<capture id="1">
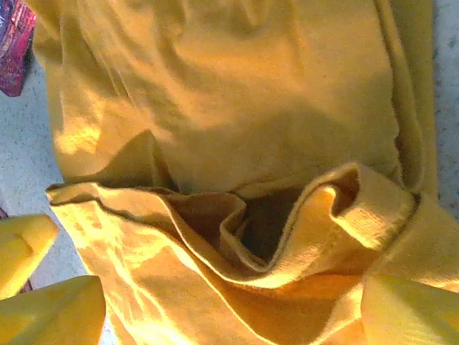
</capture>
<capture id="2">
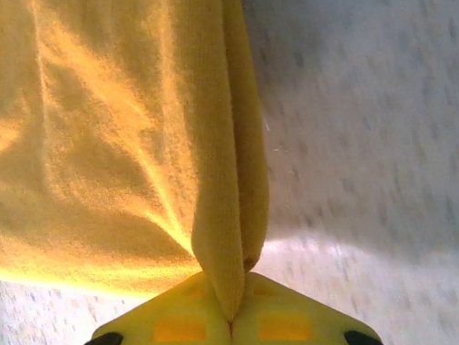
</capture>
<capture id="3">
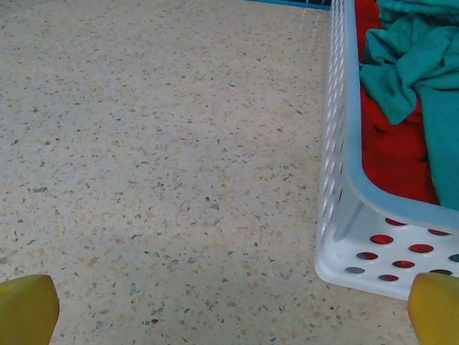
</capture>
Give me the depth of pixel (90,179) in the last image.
0.210 m.
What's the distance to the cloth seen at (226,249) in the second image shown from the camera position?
0.081 m.
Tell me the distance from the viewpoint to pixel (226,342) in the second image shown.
0.061 m.
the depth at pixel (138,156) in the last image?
0.225 m.
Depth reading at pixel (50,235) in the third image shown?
0.185 m.
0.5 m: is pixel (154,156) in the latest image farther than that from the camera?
No.
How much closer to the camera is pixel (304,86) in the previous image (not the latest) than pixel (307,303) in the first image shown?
0.031 m.
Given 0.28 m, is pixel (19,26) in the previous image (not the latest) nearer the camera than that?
Yes.
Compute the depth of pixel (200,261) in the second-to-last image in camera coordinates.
0.085 m.
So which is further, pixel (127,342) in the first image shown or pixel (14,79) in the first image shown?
Pixel (14,79) in the first image shown.
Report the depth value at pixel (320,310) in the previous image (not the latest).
0.071 m.
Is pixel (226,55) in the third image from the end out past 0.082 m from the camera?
Yes.
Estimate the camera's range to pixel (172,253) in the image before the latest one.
0.107 m.
